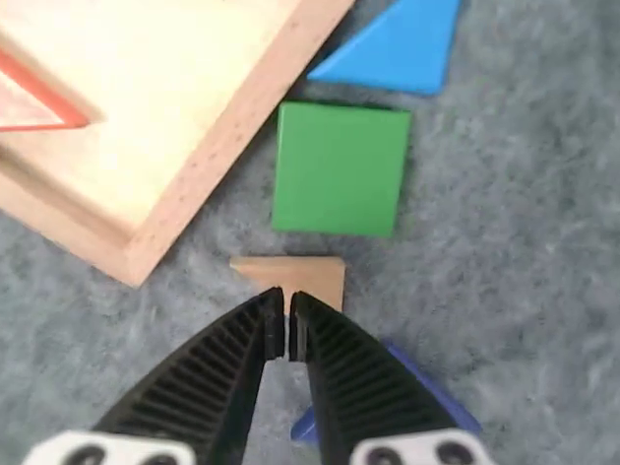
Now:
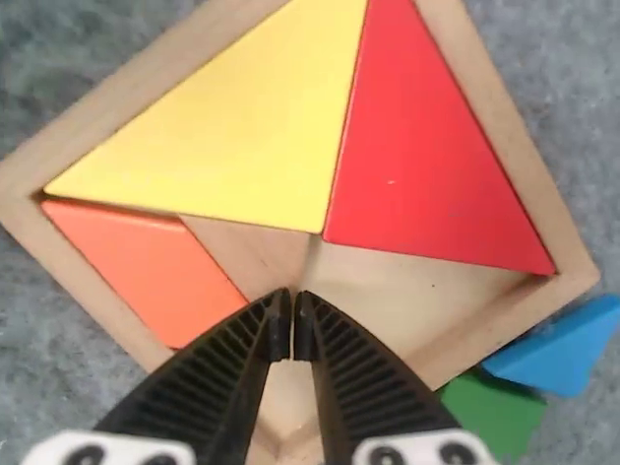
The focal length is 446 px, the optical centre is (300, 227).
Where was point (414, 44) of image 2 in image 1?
out of view
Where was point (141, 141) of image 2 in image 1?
out of view
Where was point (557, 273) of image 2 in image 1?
out of view
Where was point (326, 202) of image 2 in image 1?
out of view
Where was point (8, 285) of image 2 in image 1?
out of view
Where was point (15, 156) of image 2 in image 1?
out of view
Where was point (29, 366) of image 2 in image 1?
out of view
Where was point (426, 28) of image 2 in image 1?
out of view
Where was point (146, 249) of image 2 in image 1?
out of view
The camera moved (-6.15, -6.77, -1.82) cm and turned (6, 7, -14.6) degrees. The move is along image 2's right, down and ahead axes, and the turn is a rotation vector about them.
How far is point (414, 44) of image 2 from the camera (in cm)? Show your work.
Match in image 1: out of view, so can't triangulate
Depth by eye ≈ 10.8 cm
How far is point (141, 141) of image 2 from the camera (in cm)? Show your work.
Match in image 1: out of view, so can't triangulate
Depth by eye ≈ 10.8 cm
